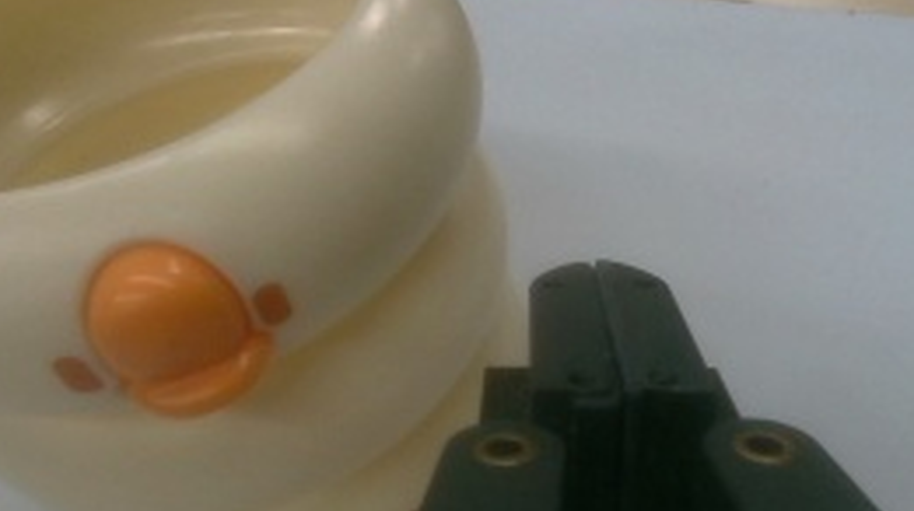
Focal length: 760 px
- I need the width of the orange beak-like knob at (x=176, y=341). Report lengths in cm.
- approx. 1.8 centimeters
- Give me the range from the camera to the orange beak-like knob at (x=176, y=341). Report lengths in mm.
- approx. 72 millimeters
